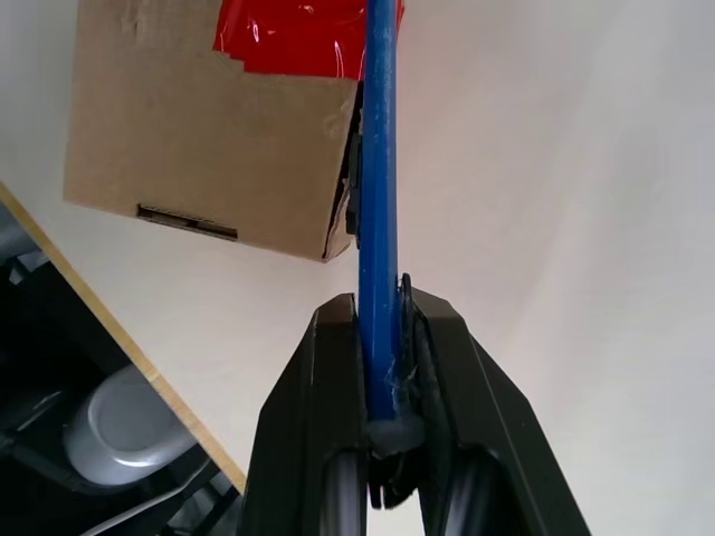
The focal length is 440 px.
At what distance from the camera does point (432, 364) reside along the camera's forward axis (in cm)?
6.9

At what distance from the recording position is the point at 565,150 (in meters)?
0.161

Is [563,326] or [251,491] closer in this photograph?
[251,491]

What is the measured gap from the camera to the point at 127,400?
332 millimetres

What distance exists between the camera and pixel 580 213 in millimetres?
164

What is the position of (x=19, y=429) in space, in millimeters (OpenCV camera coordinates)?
(-222, 109, 294)

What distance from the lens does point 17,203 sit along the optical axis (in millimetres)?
206

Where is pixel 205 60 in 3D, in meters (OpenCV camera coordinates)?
(-0.040, -0.059, 0.123)

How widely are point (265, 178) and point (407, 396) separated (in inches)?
3.03

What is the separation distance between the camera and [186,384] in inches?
8.28

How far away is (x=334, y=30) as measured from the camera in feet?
0.369

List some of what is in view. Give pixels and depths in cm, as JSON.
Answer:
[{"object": "tape", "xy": [291, 35], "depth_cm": 11.6}, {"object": "cutter", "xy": [381, 168], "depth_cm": 8.2}]

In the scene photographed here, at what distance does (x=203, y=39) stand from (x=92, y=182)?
5.5 cm

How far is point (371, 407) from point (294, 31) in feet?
0.322

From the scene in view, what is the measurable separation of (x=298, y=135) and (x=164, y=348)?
138 mm

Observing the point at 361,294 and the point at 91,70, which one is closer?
the point at 361,294

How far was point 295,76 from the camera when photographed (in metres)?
0.117

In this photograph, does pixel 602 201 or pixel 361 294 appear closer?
pixel 361 294
